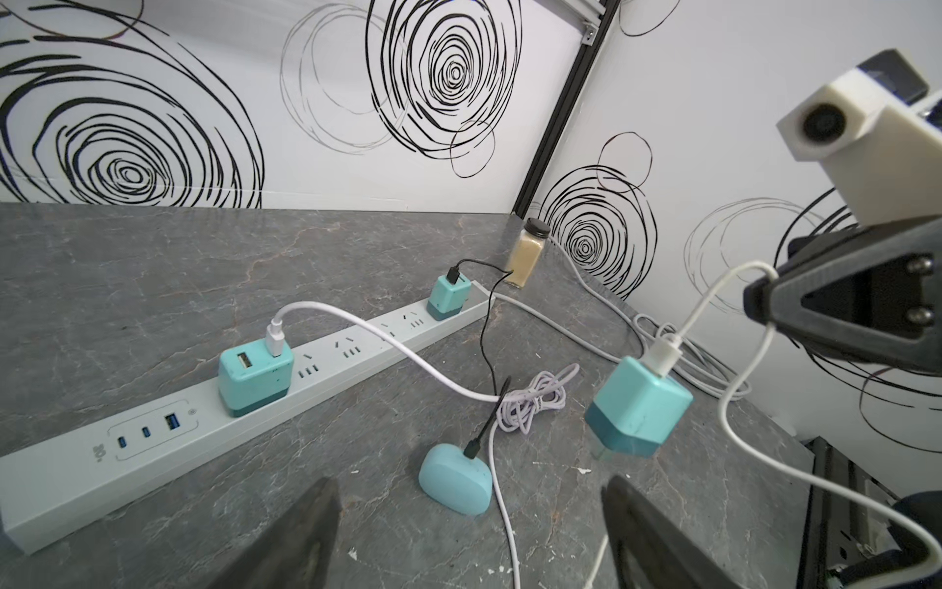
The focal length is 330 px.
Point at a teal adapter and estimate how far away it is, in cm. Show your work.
Position in the image: (253, 373)
Opposite edges: (246, 343), (266, 404)
Span in the image = √((266 - 246)² + (404 - 343)²) = 64 px
Real span ≈ 4.5 cm
Depth = focal length · real span / span in the image = 330 · 4.5 / 64 = 23.2 cm
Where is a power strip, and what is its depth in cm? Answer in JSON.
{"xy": [83, 473], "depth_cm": 18.5}
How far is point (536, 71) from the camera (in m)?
0.695
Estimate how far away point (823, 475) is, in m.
0.465
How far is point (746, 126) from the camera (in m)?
0.554
